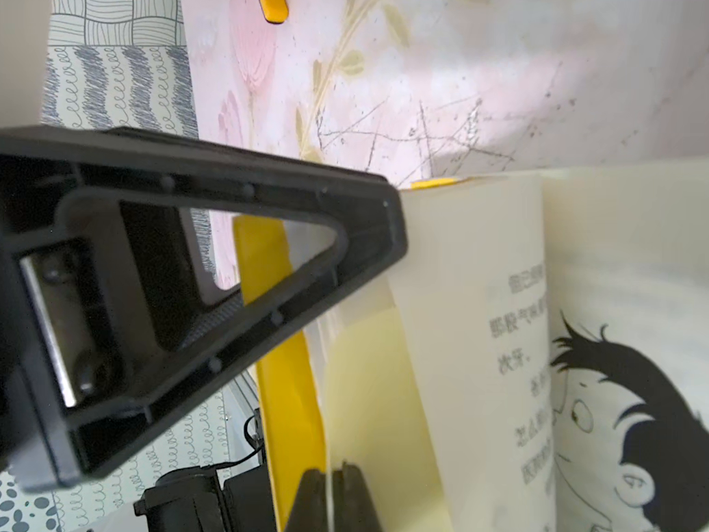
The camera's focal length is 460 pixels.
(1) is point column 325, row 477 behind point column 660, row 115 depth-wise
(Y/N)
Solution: N.
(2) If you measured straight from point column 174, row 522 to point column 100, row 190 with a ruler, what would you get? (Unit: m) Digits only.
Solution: 0.41
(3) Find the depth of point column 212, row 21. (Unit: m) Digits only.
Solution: 0.45
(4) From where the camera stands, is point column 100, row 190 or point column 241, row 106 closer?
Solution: point column 100, row 190
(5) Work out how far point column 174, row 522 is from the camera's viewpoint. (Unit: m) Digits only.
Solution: 0.41
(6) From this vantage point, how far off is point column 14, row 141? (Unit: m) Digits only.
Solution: 0.08
